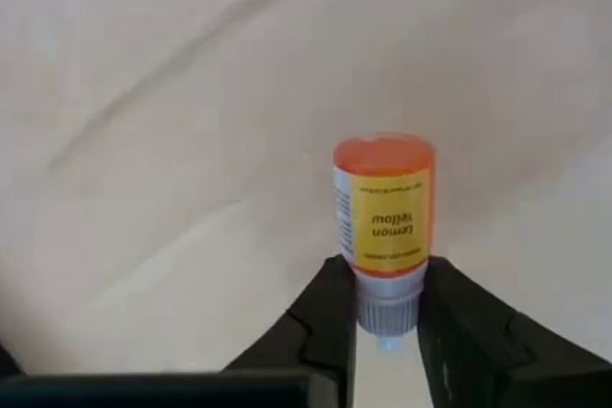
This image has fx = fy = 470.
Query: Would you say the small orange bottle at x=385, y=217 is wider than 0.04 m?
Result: no
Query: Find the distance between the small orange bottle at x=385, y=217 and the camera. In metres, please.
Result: approx. 0.083 m
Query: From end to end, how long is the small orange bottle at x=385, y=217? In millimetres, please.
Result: approx. 40 mm
